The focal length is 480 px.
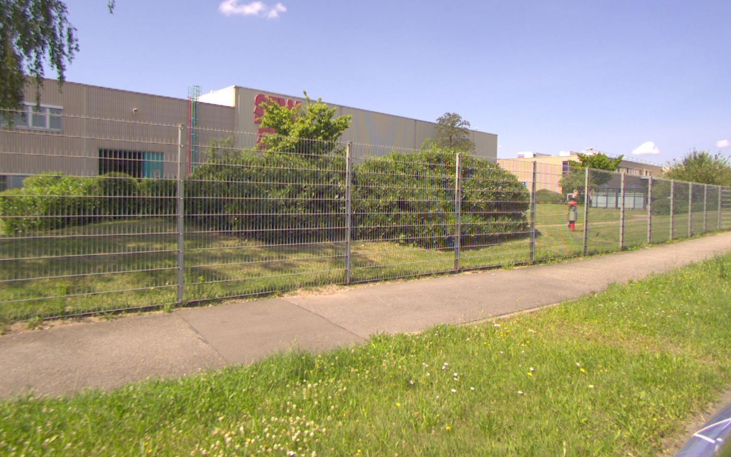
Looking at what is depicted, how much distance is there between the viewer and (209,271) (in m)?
6.87

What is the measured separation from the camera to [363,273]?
7531 millimetres

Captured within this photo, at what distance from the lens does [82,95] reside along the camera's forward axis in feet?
125

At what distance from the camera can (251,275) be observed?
689 cm

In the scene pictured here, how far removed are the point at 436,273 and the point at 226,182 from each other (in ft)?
14.7

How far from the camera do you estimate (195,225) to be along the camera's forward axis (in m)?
9.00

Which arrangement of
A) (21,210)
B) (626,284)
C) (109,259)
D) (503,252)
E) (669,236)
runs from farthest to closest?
1. (669,236)
2. (503,252)
3. (21,210)
4. (626,284)
5. (109,259)

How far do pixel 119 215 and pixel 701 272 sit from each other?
1111 cm

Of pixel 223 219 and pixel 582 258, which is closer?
pixel 223 219

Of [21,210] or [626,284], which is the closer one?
[626,284]

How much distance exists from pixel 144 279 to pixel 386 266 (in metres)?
4.02

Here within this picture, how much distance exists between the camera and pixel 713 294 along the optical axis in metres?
7.19

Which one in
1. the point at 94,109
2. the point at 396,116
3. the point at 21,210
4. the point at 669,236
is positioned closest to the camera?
the point at 21,210

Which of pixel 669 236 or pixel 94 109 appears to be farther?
pixel 94 109

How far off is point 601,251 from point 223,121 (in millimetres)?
42118

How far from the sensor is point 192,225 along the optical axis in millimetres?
8983

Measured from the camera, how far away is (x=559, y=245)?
12957mm

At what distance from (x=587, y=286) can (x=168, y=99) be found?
143 ft

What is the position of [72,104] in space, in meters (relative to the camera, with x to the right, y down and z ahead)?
(-24.46, -9.88, 37.38)

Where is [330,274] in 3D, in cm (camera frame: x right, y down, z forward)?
(-56, 68, 742)

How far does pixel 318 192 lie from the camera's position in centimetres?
956

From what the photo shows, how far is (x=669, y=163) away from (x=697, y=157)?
2167 millimetres

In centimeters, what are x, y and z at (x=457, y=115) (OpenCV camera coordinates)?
(1303, -1562, 6882)
